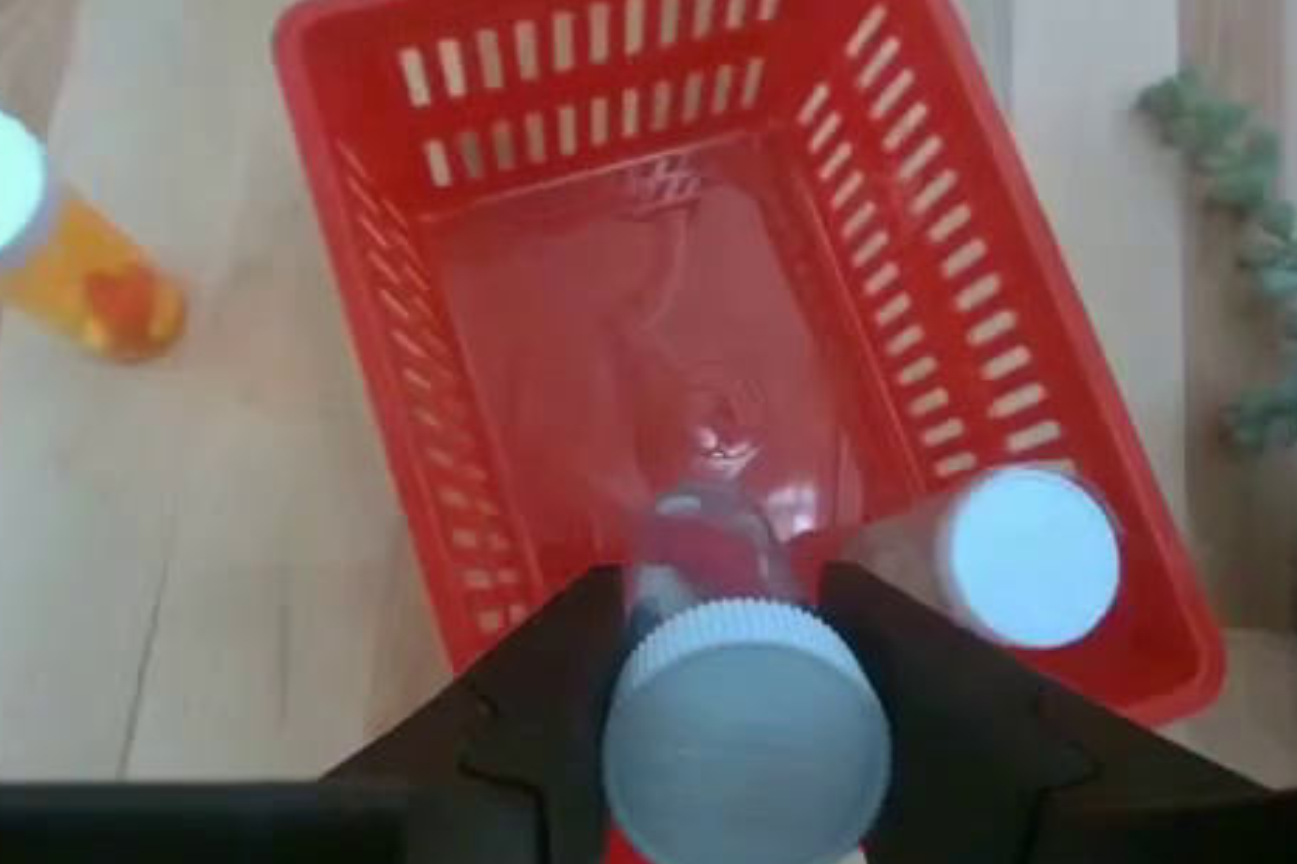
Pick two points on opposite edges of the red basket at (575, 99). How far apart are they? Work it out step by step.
True span ≈ 11.6 cm
Edges: (390, 463), (1061, 263)
Span in the image = √((1061 − 390)² + (463 − 263)²) = 700 px
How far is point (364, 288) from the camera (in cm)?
14.2
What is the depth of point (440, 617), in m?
0.133
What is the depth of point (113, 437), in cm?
18.9
